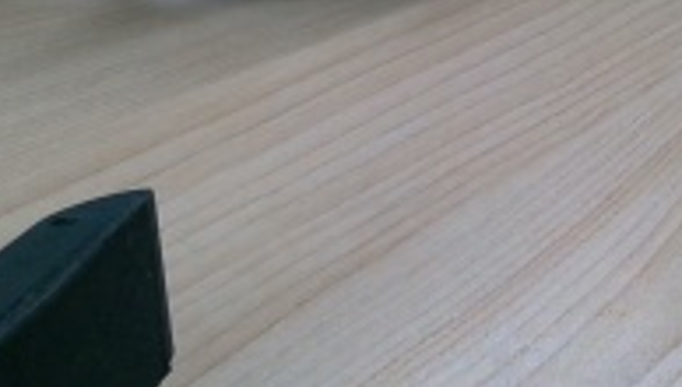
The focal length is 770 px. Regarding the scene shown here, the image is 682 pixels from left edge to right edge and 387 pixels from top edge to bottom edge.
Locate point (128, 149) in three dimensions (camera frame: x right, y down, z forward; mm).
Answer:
(-61, -13, 234)

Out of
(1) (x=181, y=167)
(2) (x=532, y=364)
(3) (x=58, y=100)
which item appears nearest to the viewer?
(2) (x=532, y=364)

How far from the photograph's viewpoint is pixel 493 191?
0.712 feet

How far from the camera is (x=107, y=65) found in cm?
26.8

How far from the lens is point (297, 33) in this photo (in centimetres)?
28.2

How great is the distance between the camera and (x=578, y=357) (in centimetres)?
17.4

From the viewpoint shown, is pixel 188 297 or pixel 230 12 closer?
pixel 188 297

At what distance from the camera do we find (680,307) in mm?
183

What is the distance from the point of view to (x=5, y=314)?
6.9 centimetres

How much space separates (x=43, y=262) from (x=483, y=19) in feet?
0.781

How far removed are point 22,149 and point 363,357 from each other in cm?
12.4

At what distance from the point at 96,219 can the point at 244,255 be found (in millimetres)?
117

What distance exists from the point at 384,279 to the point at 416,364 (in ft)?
0.087

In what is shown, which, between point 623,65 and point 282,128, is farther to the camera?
point 623,65

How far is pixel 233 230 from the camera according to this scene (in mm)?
209

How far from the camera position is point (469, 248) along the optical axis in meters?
0.201

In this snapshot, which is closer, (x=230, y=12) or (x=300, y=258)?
(x=300, y=258)

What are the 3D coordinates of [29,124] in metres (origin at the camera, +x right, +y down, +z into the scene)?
(-0.093, -0.021, 0.245)

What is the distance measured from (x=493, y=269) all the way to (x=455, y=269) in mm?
10

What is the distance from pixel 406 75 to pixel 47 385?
0.203 meters

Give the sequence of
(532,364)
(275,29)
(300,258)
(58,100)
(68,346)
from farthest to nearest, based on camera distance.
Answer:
1. (275,29)
2. (58,100)
3. (300,258)
4. (532,364)
5. (68,346)

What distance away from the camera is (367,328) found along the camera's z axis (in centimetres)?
18.3

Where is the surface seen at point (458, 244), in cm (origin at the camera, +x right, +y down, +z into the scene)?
(3.2, 1.4, 20.2)
